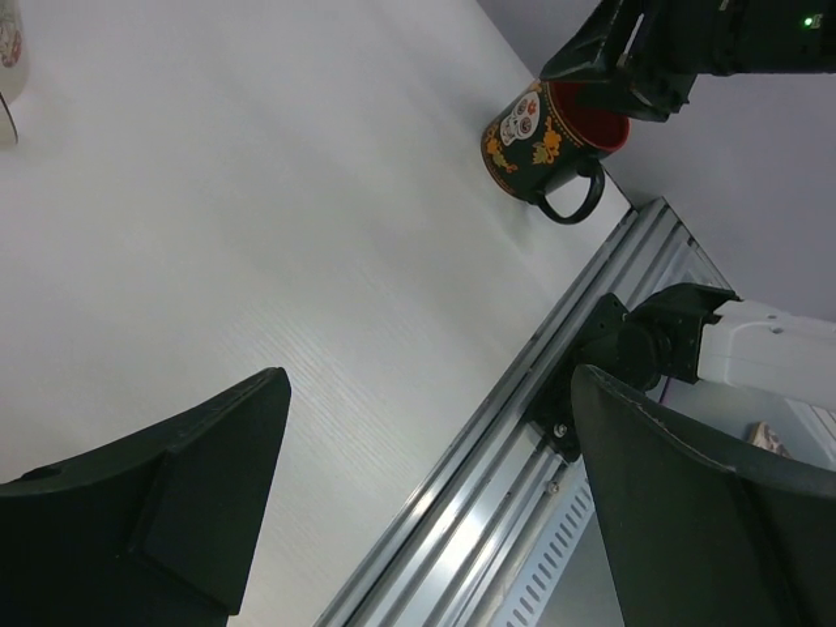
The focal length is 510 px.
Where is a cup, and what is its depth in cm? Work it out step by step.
Location: (544, 143)
Opposite edges: (502, 113), (605, 176)
Span in pixels = √((605 - 502)² + (176 - 113)²) = 121 px
Real span ≈ 12.2 cm
Depth = focal length × real span / span in pixels = 510 × 12.2 / 121 = 51.4 cm
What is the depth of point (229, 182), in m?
0.398
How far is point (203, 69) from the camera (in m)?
0.413
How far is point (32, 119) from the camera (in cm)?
34.1
